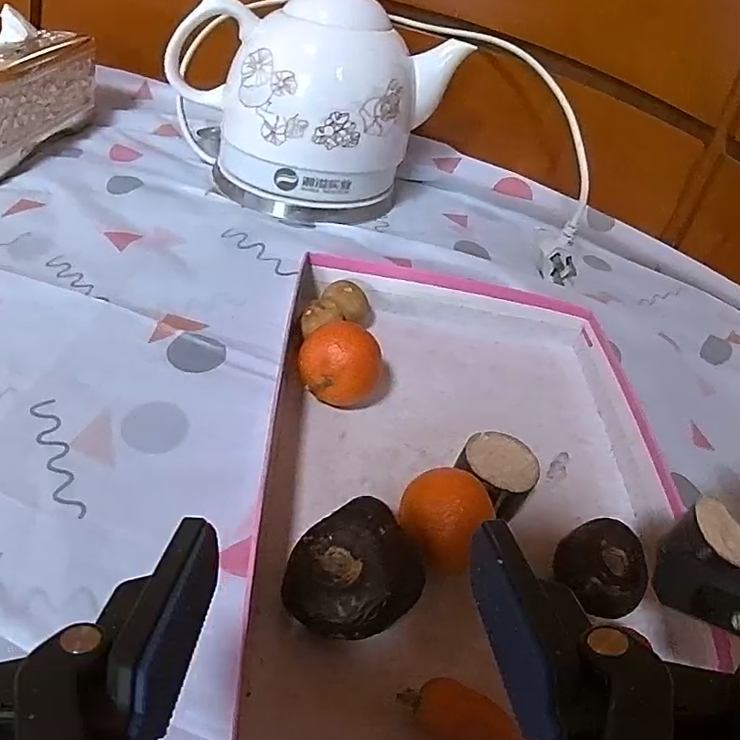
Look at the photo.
Question: Before I pick it up, is the orange at (337, 359) wider than 8 centimeters?
(1) Yes
(2) No
Answer: 2

Question: Which has more distance from the camera: the carrot or the white kettle?
(1) the carrot
(2) the white kettle
Answer: 2

Question: What's the camera's distance to the orange at (337, 359)?
(1) 24.9 centimeters
(2) 12.5 centimeters
(3) 35.2 centimeters
(4) 17.6 centimeters
Answer: 1

